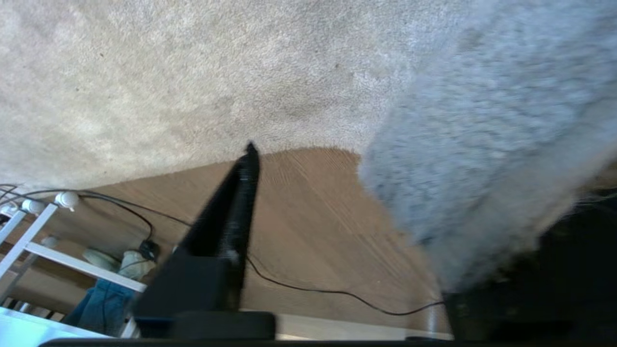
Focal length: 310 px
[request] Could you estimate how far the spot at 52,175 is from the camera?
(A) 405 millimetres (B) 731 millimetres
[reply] B
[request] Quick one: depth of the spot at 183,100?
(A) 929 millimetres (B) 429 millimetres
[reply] B
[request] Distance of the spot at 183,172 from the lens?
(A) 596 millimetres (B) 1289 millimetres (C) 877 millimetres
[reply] A
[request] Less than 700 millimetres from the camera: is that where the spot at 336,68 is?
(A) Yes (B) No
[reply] A
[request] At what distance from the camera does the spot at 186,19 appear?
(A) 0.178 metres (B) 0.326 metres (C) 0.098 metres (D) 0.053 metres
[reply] B
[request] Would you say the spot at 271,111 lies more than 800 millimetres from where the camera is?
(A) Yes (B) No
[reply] B
